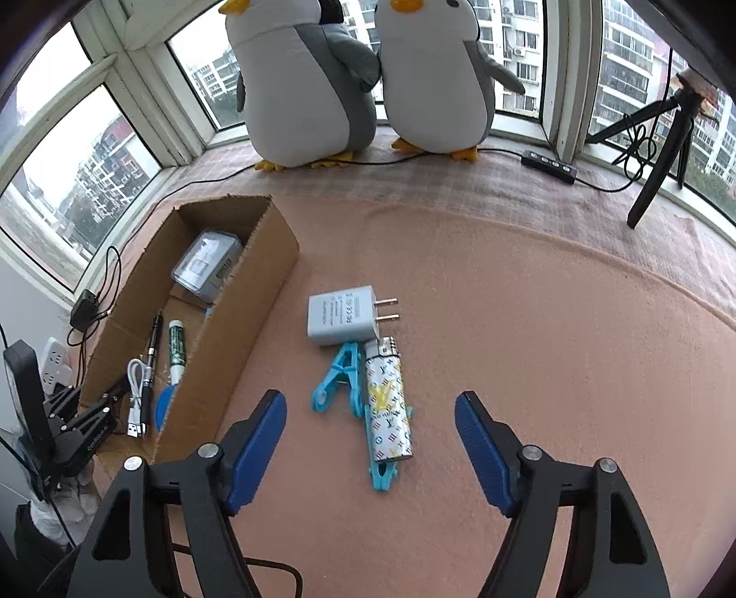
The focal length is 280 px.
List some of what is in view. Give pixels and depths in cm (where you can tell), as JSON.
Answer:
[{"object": "tripod", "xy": [667, 149]}, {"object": "patterned lighter", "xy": [386, 405], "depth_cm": 16.5}, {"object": "white plug charger", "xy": [342, 315], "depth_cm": 19.3}, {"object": "pink cloth", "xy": [528, 322], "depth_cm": 18.6}, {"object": "black power strip", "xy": [549, 166], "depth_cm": 24.4}]

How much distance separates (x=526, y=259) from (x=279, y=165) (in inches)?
13.08

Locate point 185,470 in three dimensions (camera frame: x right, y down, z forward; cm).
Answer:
(-5.2, 4.3, 5.9)

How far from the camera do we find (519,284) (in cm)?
20.1

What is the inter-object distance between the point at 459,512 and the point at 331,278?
0.203 meters

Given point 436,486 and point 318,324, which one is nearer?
point 436,486

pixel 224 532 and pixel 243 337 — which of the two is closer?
pixel 224 532

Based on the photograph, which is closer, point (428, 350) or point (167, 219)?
point (428, 350)

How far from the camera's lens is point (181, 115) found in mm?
389

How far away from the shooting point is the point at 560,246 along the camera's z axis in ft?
0.676

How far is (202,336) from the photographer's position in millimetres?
159

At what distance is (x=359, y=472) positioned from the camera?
0.545ft

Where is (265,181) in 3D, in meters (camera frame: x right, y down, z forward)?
(-0.146, -0.192, 0.346)

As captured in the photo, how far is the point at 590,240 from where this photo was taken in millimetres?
205

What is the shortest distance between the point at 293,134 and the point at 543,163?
0.977 feet

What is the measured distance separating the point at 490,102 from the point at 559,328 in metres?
0.239

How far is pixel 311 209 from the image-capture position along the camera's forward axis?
28.9 centimetres

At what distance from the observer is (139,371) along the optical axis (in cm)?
21.9
